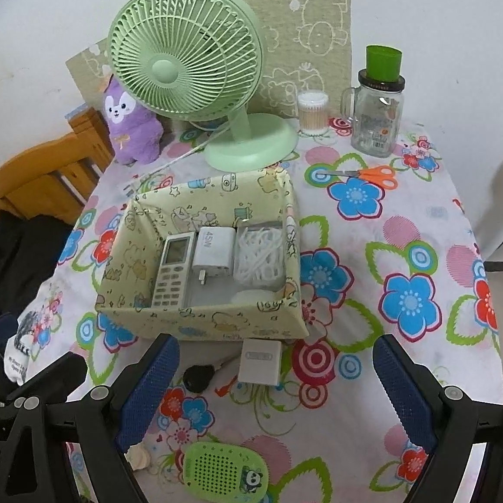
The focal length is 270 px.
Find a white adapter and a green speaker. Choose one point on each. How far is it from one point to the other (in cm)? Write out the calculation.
White adapter: at (261, 361), depth ≈ 25.1 cm
Green speaker: at (226, 474), depth ≈ 21.0 cm
Gap across the image ≈ 12.7 cm
Depth gap = 25.1 - 21.0 = 4.1 cm
Distance = √(gap across the image² + depth gap²) = √(12.7² + 4.1²) = 13.3 cm
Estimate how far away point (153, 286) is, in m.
0.317
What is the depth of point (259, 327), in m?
0.226
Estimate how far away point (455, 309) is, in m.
0.268
